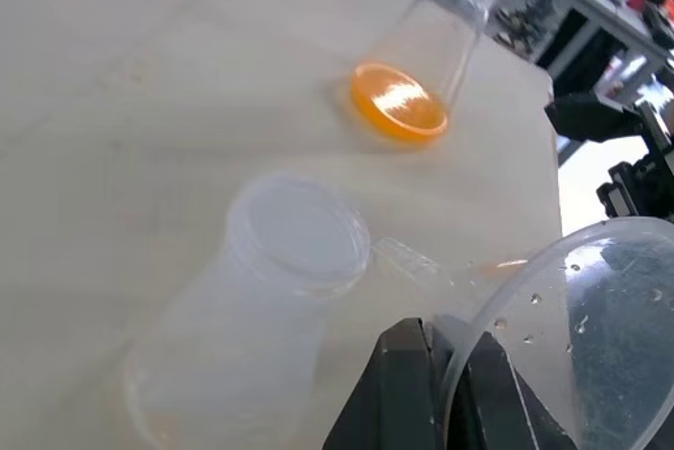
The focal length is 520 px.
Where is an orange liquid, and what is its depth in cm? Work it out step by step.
Position in the image: (393, 101)
Endpoints: (353, 76), (440, 134)
Size in the image = √((440 − 353)² + (134 − 76)²) = 105 px
Physical size ≈ 8.5 cm
Depth = focal length × physical size / size in the image = 520 × 8.5 / 105 = 42.1 cm
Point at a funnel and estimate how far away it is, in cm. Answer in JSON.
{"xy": [597, 316], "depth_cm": 12.6}
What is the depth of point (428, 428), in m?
0.063
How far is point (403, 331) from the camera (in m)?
0.083
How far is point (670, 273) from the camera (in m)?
0.120
